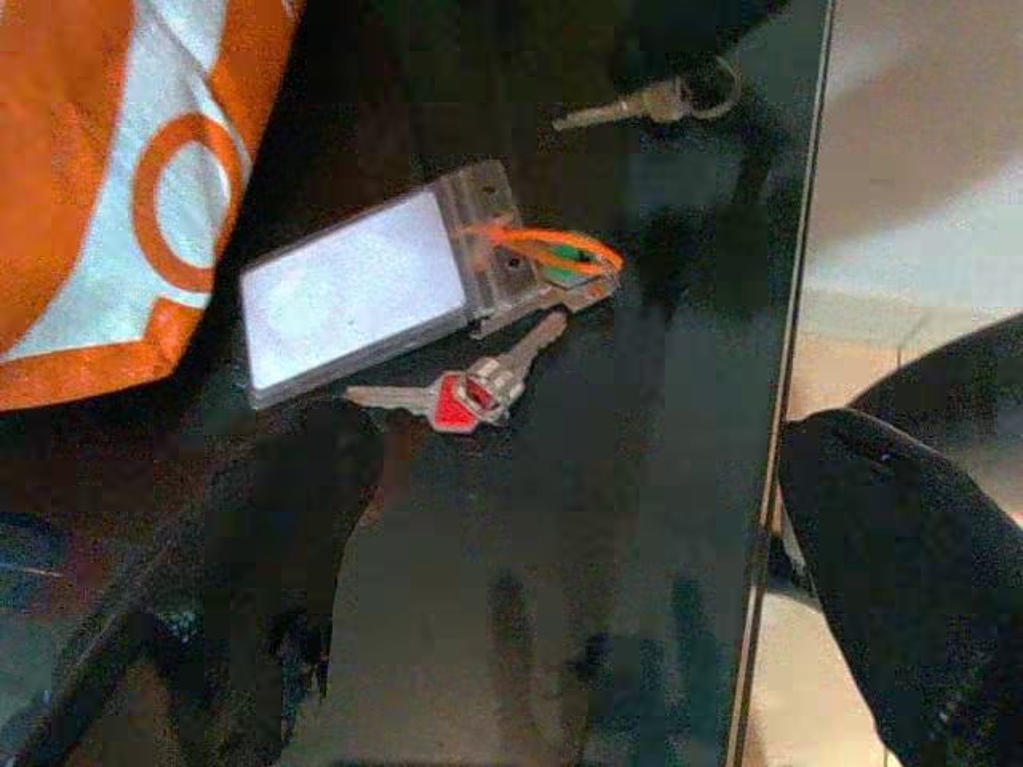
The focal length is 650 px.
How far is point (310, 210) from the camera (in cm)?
25.0
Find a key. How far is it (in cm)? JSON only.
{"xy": [491, 387], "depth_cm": 20.7}
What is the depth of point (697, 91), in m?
0.25
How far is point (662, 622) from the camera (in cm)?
18.5
